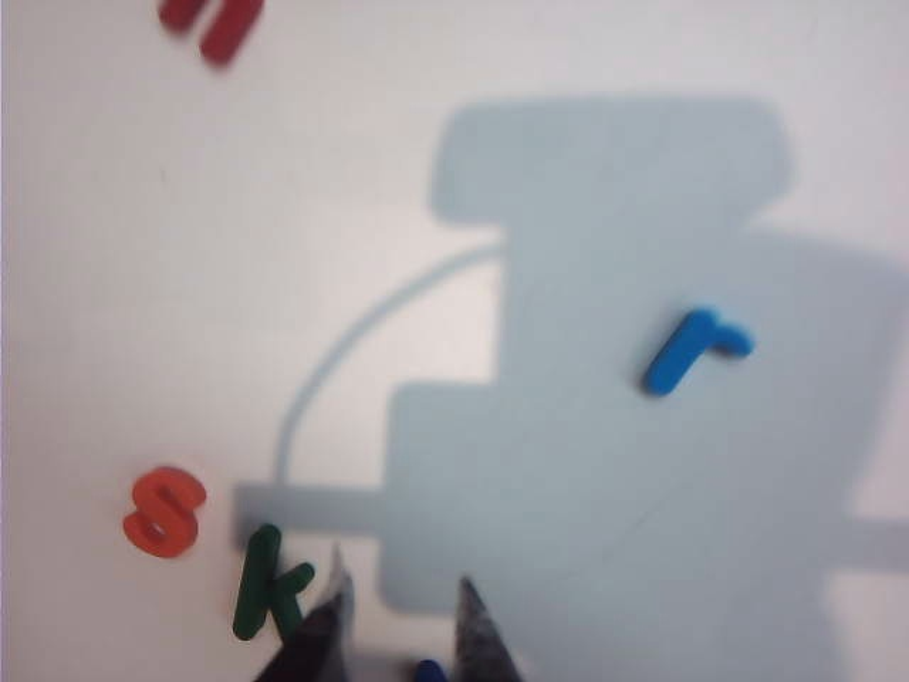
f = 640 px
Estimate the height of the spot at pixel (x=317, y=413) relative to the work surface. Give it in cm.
0 cm.
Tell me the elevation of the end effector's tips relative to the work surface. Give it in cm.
7 cm.
